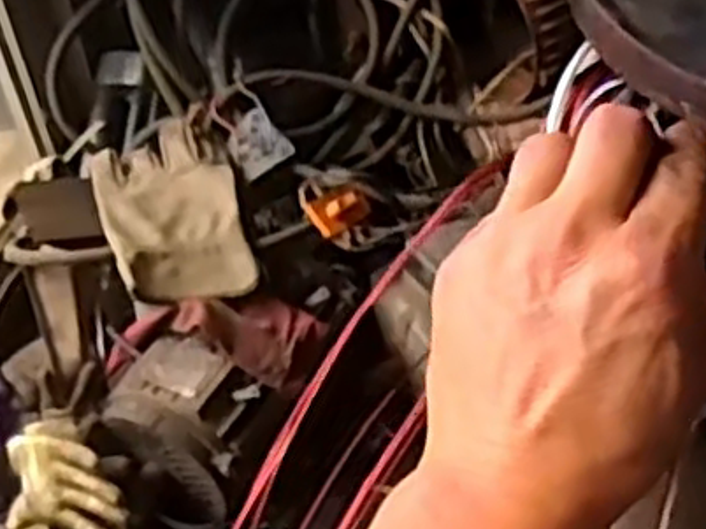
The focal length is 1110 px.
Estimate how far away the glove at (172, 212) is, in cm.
105.8
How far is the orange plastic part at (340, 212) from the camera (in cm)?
106.1
